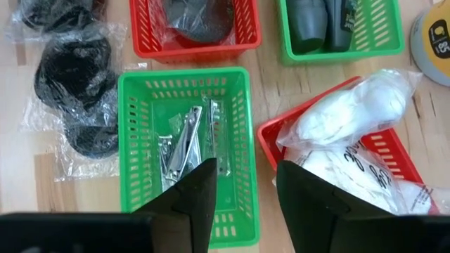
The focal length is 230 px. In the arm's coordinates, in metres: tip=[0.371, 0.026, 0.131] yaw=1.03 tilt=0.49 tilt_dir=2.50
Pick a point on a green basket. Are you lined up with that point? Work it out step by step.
Green basket: pixel (158, 93)
Going straight down, the gripper lands at: (228, 161)
Offset right in the picture ~ -0.072 m
Offset up in the picture ~ 0.068 m
Picture right, in the arm's axes = (cos(yaw), sin(yaw)) = (cos(1.03), sin(1.03)) = (0.515, 0.857)
Picture up, in the arm's axes = (-sin(yaw), cos(yaw)) = (-0.857, 0.515)
Move = offset right * picture right + offset up * picture up = -0.072 * (0.515, 0.857) + 0.068 * (-0.857, 0.515) = (-0.095, -0.027) m
New position = tip + move = (0.371, 0.026) + (-0.095, -0.027) = (0.276, -0.001) m
Distance to move = sqrt((-0.095)**2 + (-0.027)**2) = 0.099 m
Lined up (within 0.02 m)? 0.099 >= 0.02, so no
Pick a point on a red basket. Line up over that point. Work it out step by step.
Red basket: pixel (176, 53)
Going straight down, the gripper lands at: (228, 161)
Offset right in the picture ~ -0.049 m
Offset up in the picture ~ 0.094 m
Picture right, in the arm's axes = (cos(yaw), sin(yaw)) = (cos(1.03), sin(1.03)) = (0.515, 0.857)
Picture up, in the arm's axes = (-sin(yaw), cos(yaw)) = (-0.857, 0.515)
Move = offset right * picture right + offset up * picture up = -0.049 * (0.515, 0.857) + 0.094 * (-0.857, 0.515) = (-0.106, 0.006) m
New position = tip + move = (0.371, 0.026) + (-0.106, 0.006) = (0.265, 0.032) m
Distance to move = sqrt((-0.106)**2 + 0.006**2) = 0.106 m
Already lined up (within 0.02 m)? 0.106 >= 0.02, so no
